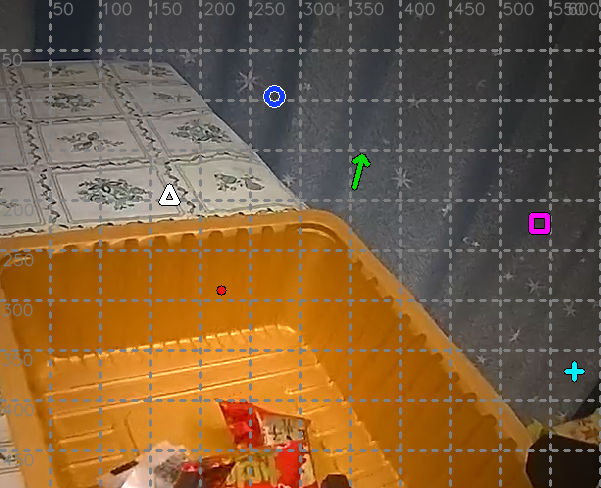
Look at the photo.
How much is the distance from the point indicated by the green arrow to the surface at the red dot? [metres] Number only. 0.581
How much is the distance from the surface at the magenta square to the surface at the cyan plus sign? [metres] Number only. 0.320
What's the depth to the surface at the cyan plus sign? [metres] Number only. 1.231
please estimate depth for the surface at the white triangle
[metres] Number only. 0.502
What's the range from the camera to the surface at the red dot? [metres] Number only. 0.381
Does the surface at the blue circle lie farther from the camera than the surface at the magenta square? No
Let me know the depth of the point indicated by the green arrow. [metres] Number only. 0.927
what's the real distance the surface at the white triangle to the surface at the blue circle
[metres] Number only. 0.418
